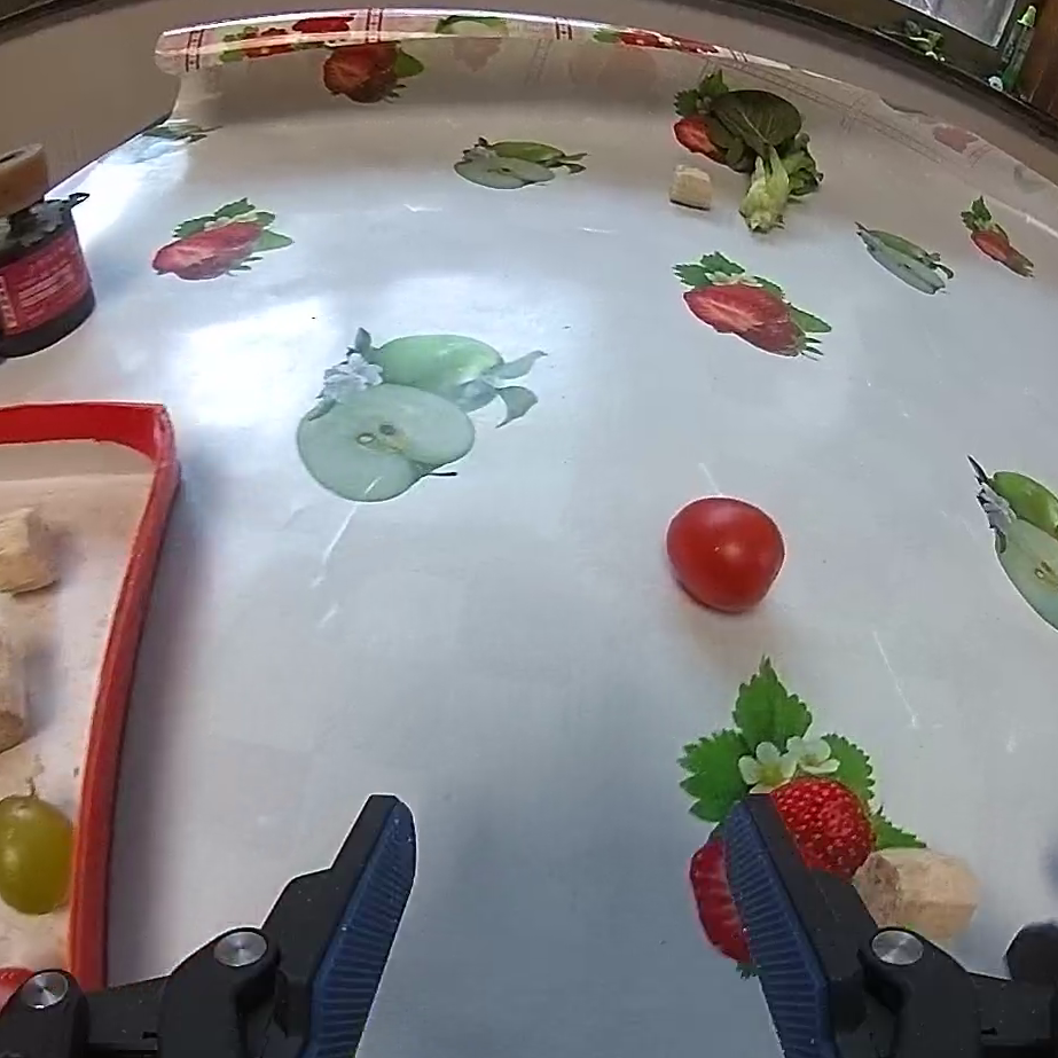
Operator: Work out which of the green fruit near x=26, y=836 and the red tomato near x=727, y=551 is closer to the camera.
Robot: green fruit
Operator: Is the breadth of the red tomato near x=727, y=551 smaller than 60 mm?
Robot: yes
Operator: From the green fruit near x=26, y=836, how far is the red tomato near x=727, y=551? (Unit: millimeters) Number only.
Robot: 192
